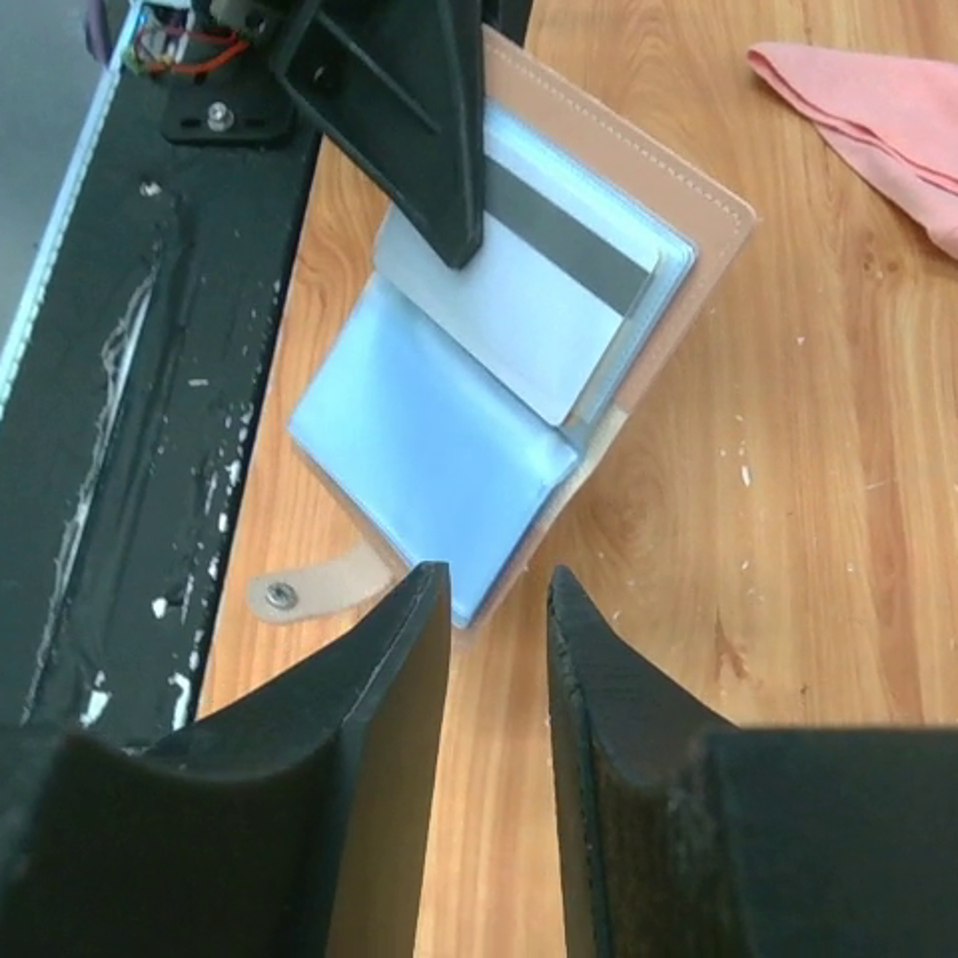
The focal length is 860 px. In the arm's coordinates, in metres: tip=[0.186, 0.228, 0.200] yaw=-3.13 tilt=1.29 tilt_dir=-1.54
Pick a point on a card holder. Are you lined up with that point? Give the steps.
Card holder: pixel (493, 360)
Spot straight below the gripper: (528, 735)
Gap right in the picture ~ -0.006 m
Gap up in the picture ~ 0.085 m
Picture right, in the arm's axes = (cos(yaw), sin(yaw)) = (cos(-3.13), sin(-3.13)) = (-1.000, -0.012)
Picture up, in the arm's axes = (-sin(yaw), cos(yaw)) = (0.012, -1.000)
Move = gap right * picture right + gap up * picture up = -0.006 * (-1.000, -0.012) + 0.085 * (0.012, -1.000) = (0.007, -0.085) m
New position = tip + move = (0.186, 0.228) + (0.007, -0.085) = (0.193, 0.143) m
Distance to move = sqrt(0.007**2 + (-0.085)**2) = 0.085 m
Lined up (within 0.02 m)? 0.085 >= 0.02, so no
